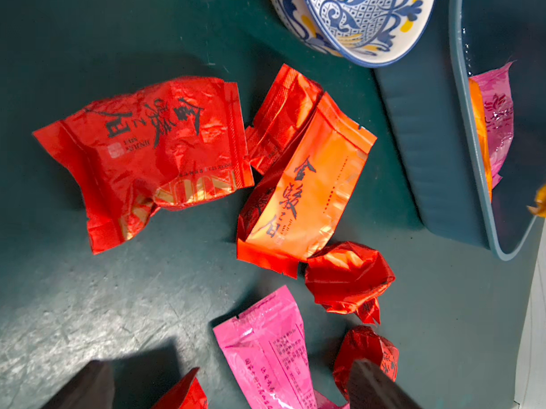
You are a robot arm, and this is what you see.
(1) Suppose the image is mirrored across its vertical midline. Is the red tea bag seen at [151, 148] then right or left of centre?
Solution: right
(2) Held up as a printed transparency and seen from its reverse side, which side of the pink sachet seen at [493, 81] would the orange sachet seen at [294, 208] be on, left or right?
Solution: right
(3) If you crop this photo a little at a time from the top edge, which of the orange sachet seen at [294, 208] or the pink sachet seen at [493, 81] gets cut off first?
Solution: the pink sachet
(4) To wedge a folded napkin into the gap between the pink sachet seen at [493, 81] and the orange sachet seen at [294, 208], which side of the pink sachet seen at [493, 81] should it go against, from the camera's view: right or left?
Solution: left
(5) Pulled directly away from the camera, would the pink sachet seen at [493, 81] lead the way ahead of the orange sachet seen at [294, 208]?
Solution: yes
